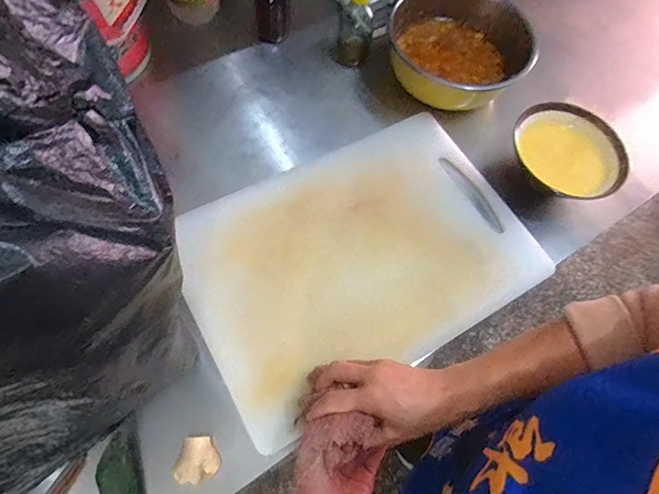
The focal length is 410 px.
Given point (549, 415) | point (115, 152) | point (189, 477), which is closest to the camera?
point (115, 152)

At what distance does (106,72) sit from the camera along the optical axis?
0.28 m

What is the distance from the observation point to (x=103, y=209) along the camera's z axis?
215 mm

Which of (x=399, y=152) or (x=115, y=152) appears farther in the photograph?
(x=399, y=152)

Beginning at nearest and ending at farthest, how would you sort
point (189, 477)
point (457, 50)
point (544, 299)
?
point (189, 477) → point (457, 50) → point (544, 299)

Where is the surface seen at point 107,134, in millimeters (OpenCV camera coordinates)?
(-123, -62, 228)

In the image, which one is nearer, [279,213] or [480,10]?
[279,213]

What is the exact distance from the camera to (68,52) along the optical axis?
26.3cm

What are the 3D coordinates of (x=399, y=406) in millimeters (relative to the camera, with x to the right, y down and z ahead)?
(66, 151, 390)

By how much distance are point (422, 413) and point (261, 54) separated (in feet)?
2.17

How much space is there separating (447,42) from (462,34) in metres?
0.03

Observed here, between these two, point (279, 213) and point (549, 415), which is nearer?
point (549, 415)

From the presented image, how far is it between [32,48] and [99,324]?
0.528 feet

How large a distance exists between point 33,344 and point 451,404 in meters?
0.33

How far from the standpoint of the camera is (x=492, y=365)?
1.297 feet

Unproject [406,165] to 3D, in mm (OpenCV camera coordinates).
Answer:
(121, -128, 651)

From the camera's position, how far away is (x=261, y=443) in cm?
47.4

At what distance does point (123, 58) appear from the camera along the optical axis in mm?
629

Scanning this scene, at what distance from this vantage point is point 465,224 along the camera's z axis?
62.4 centimetres

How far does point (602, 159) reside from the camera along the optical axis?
2.159ft

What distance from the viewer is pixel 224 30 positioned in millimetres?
841

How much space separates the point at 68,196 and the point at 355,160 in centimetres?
48.7

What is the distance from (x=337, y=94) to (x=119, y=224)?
58.0cm
